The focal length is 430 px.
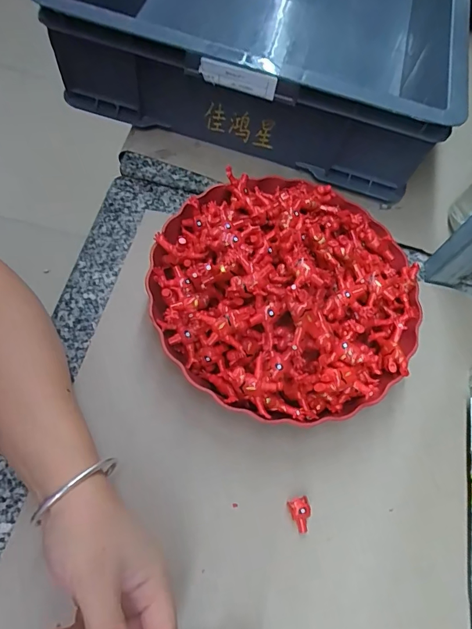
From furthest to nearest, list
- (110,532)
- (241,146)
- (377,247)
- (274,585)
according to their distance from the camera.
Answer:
1. (241,146)
2. (377,247)
3. (274,585)
4. (110,532)

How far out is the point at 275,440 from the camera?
371 millimetres

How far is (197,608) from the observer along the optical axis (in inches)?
12.46

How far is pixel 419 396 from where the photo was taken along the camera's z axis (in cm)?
40.4

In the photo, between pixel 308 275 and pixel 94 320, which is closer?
pixel 308 275

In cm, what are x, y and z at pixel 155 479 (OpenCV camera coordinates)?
(-6.6, 13.5, 35.1)

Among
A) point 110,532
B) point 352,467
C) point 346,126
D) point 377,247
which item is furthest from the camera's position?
point 346,126

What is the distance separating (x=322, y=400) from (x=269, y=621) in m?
0.17

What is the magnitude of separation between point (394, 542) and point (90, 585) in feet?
0.79

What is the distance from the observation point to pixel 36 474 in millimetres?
284

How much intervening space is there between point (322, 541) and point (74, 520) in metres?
0.20

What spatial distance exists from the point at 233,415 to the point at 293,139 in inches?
12.60

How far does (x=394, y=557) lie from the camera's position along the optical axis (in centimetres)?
34.7

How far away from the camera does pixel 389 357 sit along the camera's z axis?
0.37 m

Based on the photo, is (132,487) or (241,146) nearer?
(132,487)

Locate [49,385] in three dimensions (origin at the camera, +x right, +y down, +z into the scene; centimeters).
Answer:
(-13.3, 5.0, 30.6)

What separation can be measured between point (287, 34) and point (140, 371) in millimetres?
584

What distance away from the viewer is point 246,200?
16.57 inches

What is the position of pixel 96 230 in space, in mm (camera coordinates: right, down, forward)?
(-145, -87, 446)

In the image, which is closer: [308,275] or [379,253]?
[308,275]

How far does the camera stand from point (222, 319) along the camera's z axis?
33.1 cm

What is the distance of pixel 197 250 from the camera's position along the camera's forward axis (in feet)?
1.27

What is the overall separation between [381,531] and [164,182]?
41.3 cm
